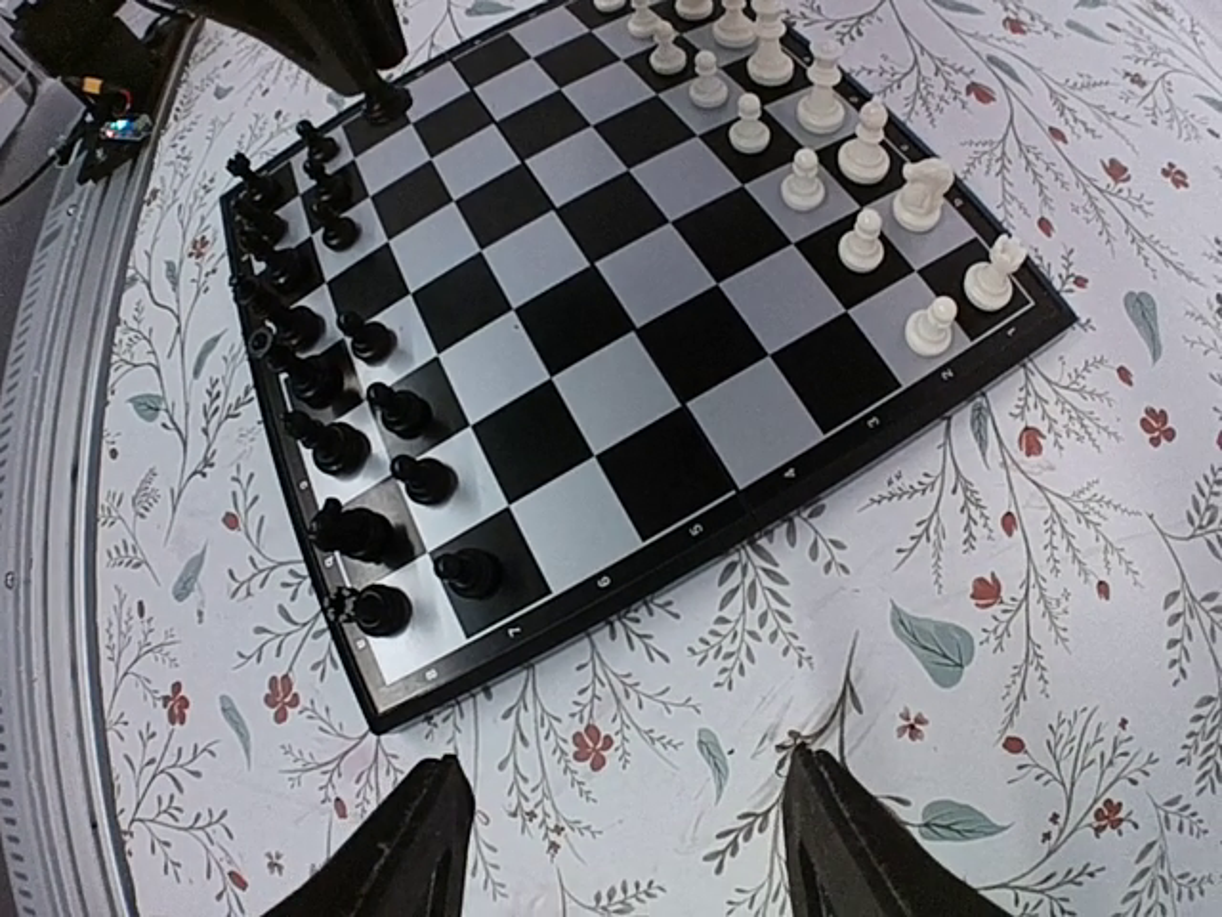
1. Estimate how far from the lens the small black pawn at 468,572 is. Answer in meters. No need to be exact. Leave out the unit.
0.19
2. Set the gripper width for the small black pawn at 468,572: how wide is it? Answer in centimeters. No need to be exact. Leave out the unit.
2
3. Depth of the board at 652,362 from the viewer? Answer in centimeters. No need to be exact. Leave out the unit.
21
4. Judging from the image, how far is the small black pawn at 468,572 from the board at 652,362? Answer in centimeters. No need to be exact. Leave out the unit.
9
